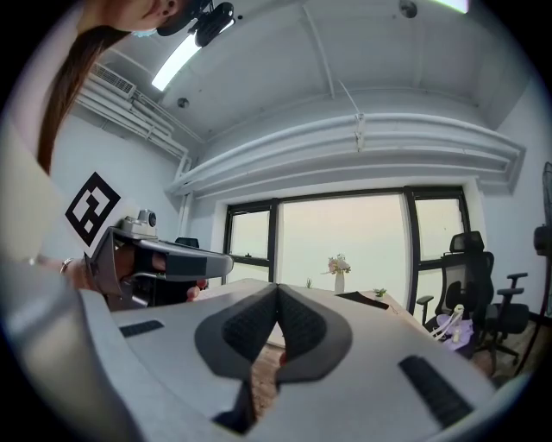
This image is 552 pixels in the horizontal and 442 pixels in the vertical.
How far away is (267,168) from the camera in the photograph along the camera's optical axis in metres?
1.525

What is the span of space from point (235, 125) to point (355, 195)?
96.29 inches

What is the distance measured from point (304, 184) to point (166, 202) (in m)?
2.464

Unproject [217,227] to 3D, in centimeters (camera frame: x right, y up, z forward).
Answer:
(-101.0, -10.2, 203.5)

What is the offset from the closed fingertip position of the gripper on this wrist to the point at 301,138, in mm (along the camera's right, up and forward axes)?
(201, 769, 902)

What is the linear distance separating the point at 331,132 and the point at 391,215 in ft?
3.801

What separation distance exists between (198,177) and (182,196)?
0.904 m

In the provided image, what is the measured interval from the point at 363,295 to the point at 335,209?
1.034 m

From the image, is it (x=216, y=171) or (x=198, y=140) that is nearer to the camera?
(x=216, y=171)

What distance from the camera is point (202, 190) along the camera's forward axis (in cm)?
224.3

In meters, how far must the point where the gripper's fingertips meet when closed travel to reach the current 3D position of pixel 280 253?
1.693

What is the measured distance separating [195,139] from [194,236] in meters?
2.058

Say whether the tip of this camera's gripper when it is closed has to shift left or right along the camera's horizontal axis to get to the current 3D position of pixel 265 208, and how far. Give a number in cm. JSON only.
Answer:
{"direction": "left", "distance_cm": 19.7}

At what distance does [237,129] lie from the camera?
2.068 meters

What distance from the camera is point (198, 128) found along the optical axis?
2054 mm

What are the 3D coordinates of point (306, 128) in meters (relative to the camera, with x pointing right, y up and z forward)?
(0.222, 0.748, 0.906)

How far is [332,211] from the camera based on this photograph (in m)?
1.571

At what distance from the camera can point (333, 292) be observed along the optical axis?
3.239 feet

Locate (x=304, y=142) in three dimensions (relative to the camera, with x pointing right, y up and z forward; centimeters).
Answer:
(24.1, 72.8, 109.2)

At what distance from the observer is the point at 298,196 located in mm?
1737

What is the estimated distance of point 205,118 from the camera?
1870mm

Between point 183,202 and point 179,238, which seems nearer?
point 179,238

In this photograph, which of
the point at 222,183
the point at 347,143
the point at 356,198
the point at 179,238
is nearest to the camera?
the point at 347,143

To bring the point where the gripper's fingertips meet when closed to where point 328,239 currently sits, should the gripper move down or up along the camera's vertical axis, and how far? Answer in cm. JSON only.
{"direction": "down", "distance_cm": 17.0}

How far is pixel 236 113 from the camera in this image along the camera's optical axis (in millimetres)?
1842

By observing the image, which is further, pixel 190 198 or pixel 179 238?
pixel 190 198

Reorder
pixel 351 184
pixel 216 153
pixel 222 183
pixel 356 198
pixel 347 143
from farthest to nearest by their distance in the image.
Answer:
pixel 216 153, pixel 222 183, pixel 356 198, pixel 351 184, pixel 347 143
